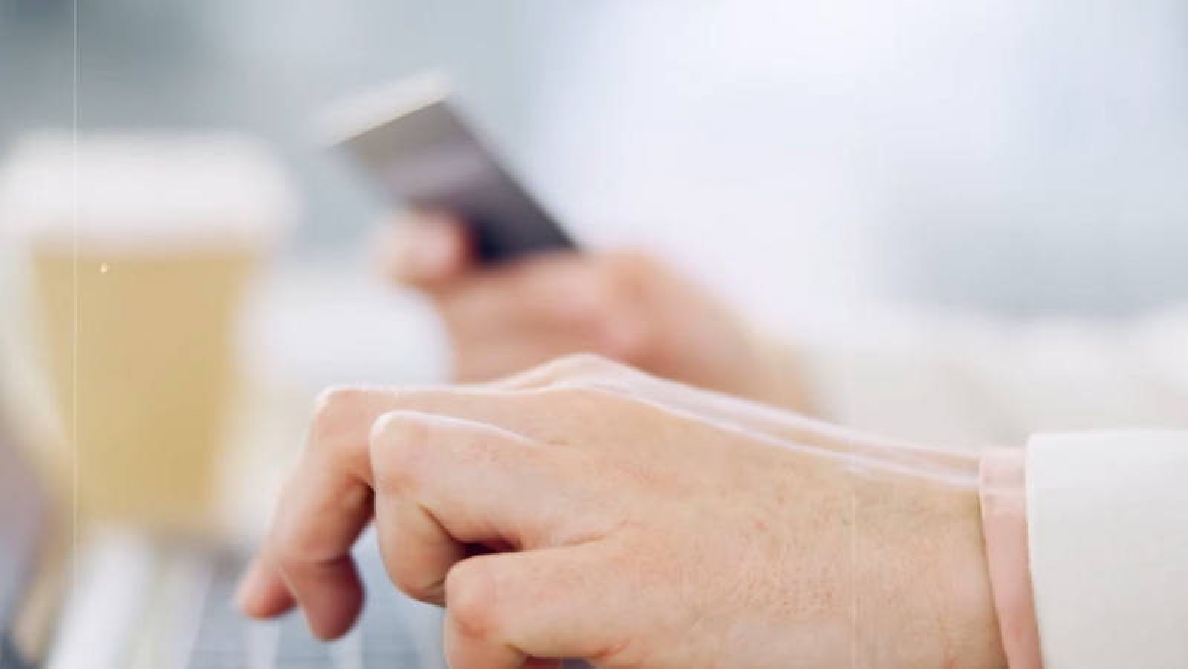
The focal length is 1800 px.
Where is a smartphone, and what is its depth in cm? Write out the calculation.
Position in the image: (441, 164)
Opposite edges: (346, 98), (575, 247)
Size in the image = sqrt((575 - 346)^2 + (247 - 98)^2) = 273 px
Actual size ≈ 8.0 cm
Depth = focal length * actual size / size in the image = 1800 * 8.0 / 273 = 52.7 cm
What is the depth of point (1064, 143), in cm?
59.8
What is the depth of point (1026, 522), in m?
0.377
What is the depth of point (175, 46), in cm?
55.9
